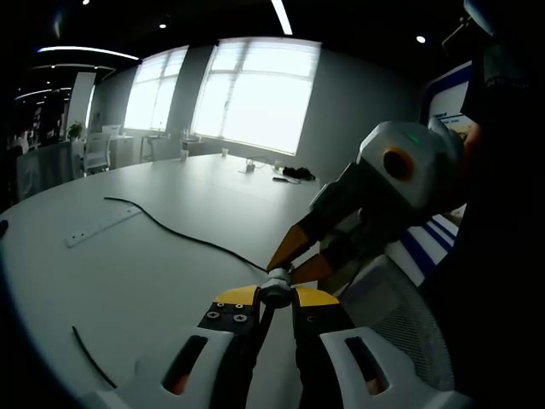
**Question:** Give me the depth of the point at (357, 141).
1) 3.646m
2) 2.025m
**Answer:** 2) 2.025m

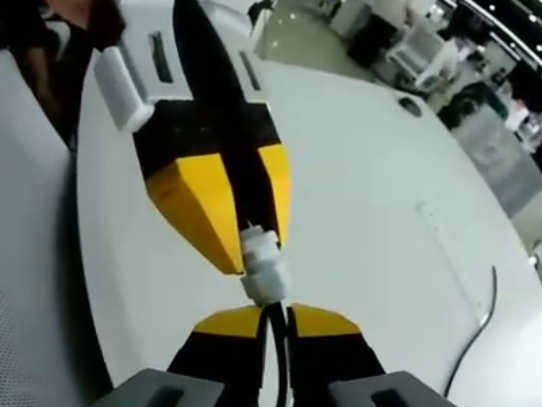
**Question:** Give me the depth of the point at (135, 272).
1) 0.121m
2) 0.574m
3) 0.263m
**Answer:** 3) 0.263m

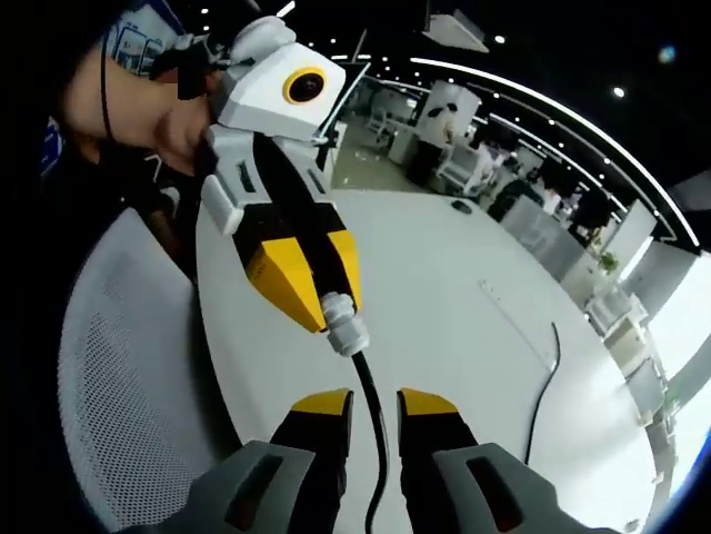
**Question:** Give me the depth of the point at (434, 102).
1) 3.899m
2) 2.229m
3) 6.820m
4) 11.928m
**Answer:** 1) 3.899m

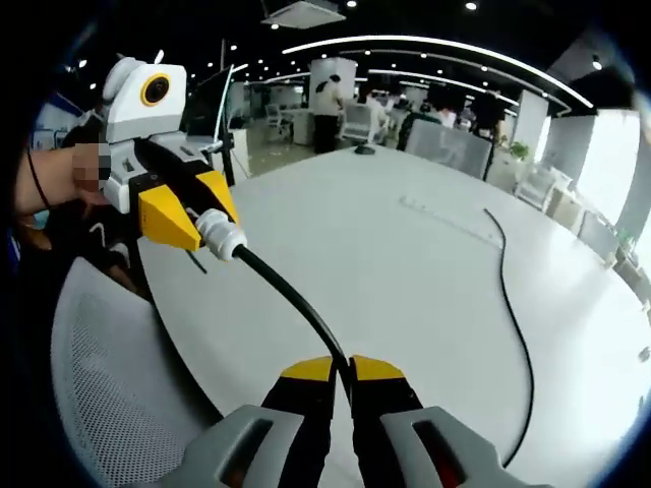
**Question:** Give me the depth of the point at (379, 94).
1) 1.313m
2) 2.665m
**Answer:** 2) 2.665m

